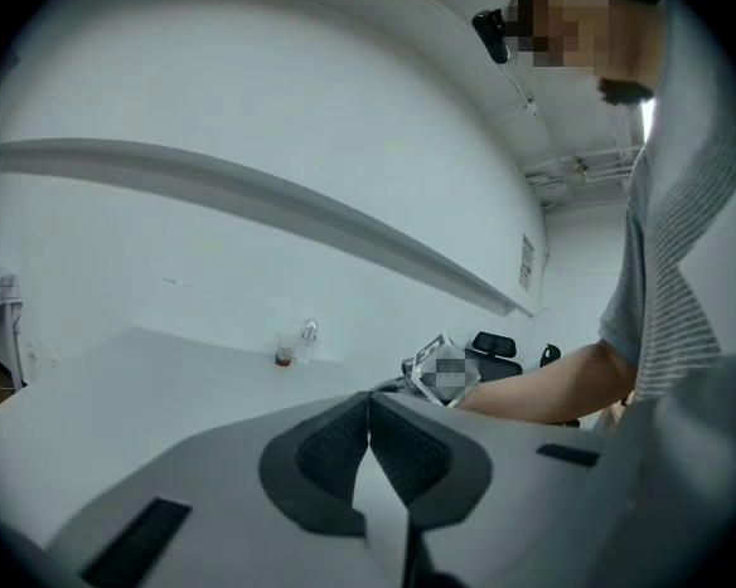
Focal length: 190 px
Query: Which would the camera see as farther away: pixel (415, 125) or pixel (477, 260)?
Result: pixel (477, 260)
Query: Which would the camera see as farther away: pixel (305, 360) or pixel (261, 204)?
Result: pixel (305, 360)
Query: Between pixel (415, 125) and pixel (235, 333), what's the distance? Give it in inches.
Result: about 57.5 inches
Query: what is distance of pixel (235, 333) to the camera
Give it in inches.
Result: about 28.4 inches
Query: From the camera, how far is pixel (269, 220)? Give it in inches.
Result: about 29.2 inches
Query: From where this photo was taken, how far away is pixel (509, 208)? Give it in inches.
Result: about 56.8 inches
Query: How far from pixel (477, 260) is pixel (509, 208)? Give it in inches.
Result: about 32.4 inches
